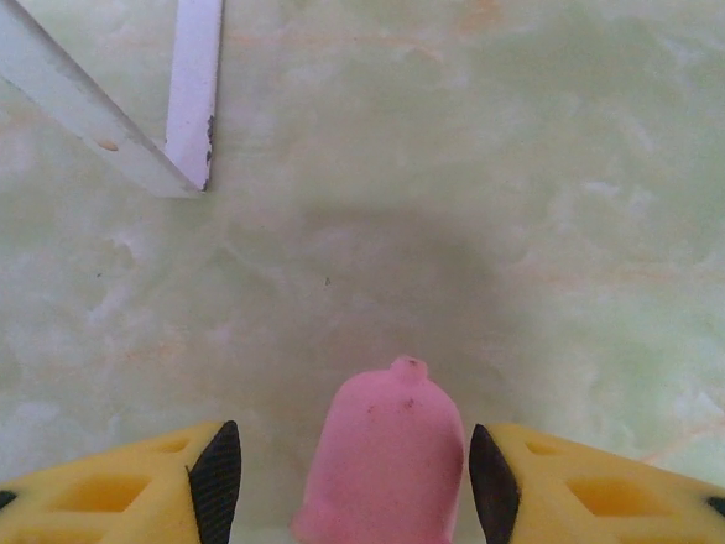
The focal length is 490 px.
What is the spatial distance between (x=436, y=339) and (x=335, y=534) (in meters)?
0.049

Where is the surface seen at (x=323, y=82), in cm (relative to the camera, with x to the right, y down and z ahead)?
(-1.0, -5.0, 12.7)

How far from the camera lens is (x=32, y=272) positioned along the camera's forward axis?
12.0cm

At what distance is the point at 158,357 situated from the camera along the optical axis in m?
0.117

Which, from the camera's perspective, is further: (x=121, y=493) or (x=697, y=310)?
(x=697, y=310)

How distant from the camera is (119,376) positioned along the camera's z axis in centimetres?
11.6

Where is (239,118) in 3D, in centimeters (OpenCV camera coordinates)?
(-3.2, -4.0, 12.6)

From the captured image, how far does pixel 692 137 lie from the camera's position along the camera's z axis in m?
0.125

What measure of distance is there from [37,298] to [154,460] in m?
0.072

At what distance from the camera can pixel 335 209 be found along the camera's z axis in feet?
0.401

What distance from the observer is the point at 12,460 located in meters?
0.113

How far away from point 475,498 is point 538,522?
3.0cm

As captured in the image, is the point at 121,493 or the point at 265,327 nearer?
the point at 121,493

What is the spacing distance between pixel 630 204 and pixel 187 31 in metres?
0.123

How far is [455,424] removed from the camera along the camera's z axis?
3.83 inches

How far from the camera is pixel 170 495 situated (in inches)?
2.43

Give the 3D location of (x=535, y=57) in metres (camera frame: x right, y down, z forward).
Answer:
(0.046, -0.057, 0.128)

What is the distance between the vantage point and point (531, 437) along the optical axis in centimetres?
8.4

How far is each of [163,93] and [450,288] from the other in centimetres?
9.1

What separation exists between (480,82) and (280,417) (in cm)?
9.9

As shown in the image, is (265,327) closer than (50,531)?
No
